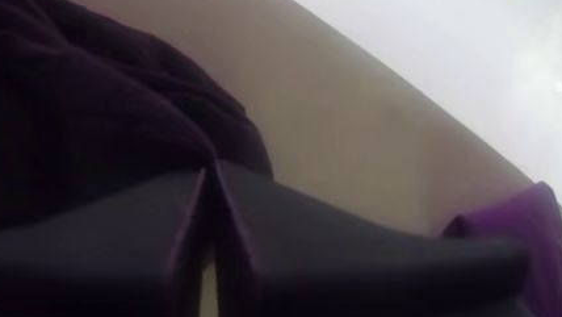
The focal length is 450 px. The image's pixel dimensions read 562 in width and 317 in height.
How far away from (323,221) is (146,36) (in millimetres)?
274

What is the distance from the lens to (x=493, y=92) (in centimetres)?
49.4

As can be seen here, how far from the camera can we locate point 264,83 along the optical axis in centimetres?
35.0

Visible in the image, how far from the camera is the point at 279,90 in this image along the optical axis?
0.352 m

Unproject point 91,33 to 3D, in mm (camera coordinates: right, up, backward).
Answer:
(-130, 83, -282)

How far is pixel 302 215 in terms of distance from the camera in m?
0.066

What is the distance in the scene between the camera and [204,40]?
34.7 cm

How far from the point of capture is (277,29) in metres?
0.369

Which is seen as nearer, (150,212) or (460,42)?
(150,212)

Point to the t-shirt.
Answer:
(17, 67)

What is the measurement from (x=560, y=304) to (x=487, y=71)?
276 mm

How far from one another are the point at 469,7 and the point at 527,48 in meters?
0.080

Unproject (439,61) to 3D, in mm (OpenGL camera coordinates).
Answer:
(188, 105, -499)

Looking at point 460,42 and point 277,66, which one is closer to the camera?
point 277,66

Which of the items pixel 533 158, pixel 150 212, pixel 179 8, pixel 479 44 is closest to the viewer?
pixel 150 212

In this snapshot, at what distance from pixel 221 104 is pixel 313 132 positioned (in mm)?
87

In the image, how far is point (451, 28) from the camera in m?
0.457

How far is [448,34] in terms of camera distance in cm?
46.5
